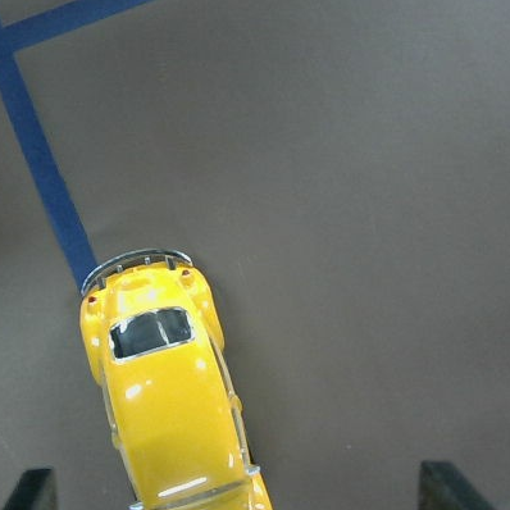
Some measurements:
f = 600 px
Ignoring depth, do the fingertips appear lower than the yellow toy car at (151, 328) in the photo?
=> Yes
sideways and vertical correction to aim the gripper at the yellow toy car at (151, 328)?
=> Left 0.024 m, up 0.034 m
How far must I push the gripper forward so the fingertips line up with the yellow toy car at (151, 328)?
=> About 0.032 m
